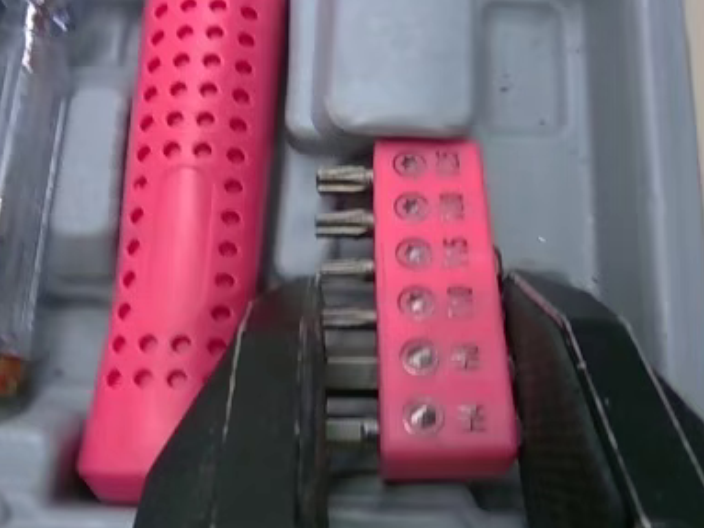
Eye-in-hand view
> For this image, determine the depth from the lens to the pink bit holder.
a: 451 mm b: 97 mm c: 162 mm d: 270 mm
b
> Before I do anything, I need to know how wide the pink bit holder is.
16 mm.
